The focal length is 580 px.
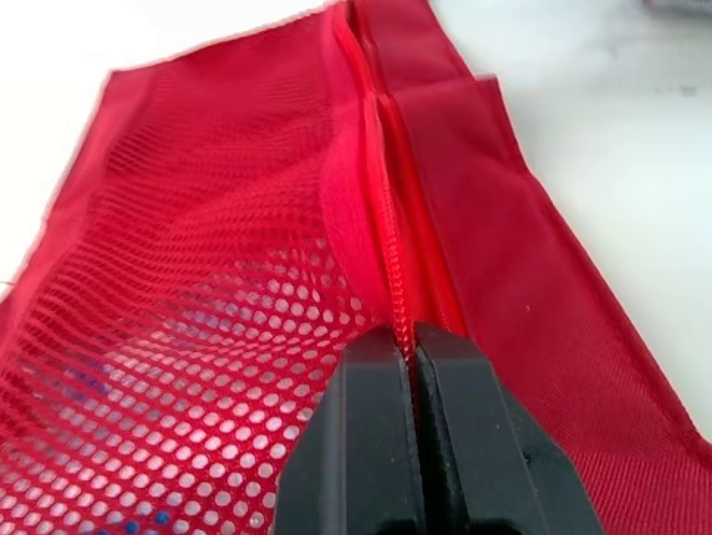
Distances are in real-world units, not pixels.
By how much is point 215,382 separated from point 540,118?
0.137 metres

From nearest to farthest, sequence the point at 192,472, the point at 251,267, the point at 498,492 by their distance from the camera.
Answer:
the point at 498,492 < the point at 192,472 < the point at 251,267

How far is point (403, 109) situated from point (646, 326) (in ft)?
0.304

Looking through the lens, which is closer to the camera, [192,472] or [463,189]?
[192,472]

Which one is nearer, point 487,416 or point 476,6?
point 487,416

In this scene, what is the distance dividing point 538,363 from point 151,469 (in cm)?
8.0

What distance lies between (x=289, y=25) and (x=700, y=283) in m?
0.194

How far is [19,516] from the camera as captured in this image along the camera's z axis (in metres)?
0.111

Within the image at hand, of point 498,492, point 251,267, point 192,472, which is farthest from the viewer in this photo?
point 251,267

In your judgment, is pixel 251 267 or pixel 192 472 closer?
pixel 192 472

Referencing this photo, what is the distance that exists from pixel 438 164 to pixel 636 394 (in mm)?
79

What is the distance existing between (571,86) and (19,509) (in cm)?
19.9

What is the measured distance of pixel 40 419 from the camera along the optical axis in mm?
126

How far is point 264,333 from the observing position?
0.124 metres

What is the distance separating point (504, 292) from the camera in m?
0.132

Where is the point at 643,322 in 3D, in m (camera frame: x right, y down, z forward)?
(0.064, 0.012, 0.128)

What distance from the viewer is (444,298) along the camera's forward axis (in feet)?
0.418

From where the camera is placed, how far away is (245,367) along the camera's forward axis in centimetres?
11.9

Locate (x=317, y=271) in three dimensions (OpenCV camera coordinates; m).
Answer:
(-0.009, 0.001, 0.130)

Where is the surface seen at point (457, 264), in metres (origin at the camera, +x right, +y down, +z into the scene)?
(0.024, -0.001, 0.135)

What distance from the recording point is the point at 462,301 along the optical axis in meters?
0.128

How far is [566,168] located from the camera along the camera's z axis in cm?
17.1

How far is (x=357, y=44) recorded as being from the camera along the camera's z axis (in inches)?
8.47
